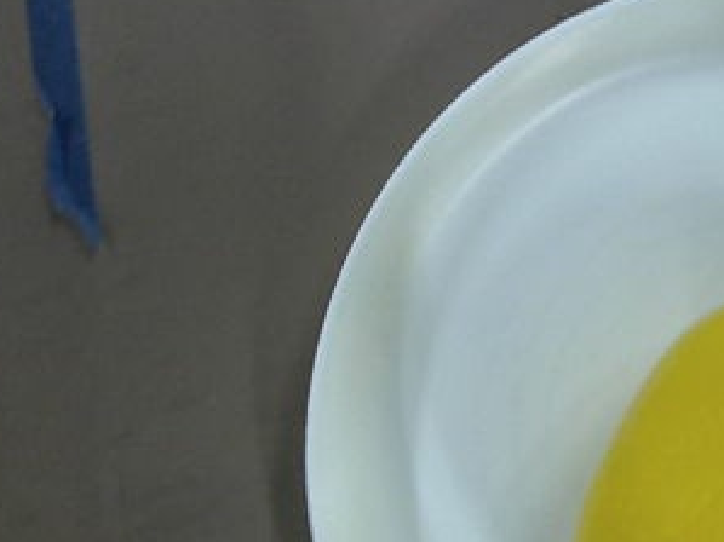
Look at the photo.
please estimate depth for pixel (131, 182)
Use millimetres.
The camera is separated from pixel (131, 182) by 251 mm.
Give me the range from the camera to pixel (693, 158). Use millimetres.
The scene depth at pixel (693, 158) is 236 mm.
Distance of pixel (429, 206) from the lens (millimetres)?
From the viewpoint of this photo, pixel (429, 206) is 239 mm away.
